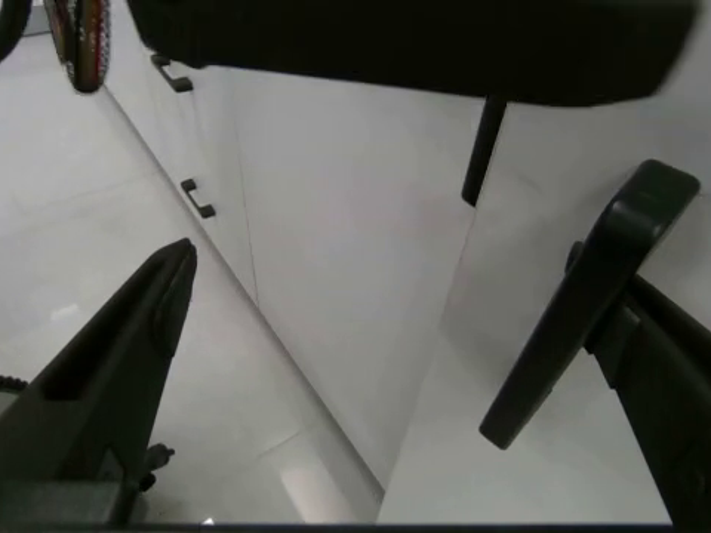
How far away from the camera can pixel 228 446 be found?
0.731 meters

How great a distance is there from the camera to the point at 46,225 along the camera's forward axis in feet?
3.303

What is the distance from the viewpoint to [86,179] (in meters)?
1.123

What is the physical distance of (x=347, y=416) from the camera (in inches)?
24.89

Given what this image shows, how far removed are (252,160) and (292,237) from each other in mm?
109

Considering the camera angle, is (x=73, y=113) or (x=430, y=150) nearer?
(x=430, y=150)

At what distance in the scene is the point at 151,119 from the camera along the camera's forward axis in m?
0.998

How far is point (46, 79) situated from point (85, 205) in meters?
0.674

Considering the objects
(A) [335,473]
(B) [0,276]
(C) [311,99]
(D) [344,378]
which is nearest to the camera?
(C) [311,99]

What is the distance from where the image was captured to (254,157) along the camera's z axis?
576 mm

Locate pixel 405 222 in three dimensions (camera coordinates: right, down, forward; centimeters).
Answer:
(3.5, -3.1, 34.4)

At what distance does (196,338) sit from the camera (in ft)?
2.835

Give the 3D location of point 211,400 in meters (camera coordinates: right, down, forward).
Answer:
(-0.236, 0.219, 0.781)

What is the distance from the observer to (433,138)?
28.5 cm

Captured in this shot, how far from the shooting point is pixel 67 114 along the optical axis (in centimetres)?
131.9

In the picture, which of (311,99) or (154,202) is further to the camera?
(154,202)

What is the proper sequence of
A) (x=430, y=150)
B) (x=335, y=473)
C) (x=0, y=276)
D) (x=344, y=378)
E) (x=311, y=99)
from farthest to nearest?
1. (x=0, y=276)
2. (x=335, y=473)
3. (x=344, y=378)
4. (x=311, y=99)
5. (x=430, y=150)

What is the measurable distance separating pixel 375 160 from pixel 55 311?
30.37 inches

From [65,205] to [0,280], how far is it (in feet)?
0.745

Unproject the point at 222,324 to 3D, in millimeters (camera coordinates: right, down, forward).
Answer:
(-245, 108, 887)

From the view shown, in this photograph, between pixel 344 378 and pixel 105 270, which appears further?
pixel 105 270

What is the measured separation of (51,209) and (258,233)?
2.146 feet

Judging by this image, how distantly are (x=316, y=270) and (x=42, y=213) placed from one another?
2.667 ft
